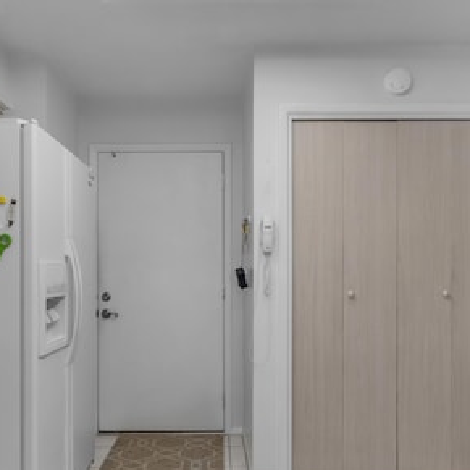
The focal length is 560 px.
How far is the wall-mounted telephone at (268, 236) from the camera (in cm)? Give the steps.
Opposite edges: (268, 218), (267, 254)
Physical size parallel to the image plane ≈ 19.8 cm
Size in the image = √((268 − 267)² + (254 − 218)²) = 36 px
Distance = focal length × physical size ÷ size in the image = 560 × 19.8 ÷ 36 = 308.0 cm
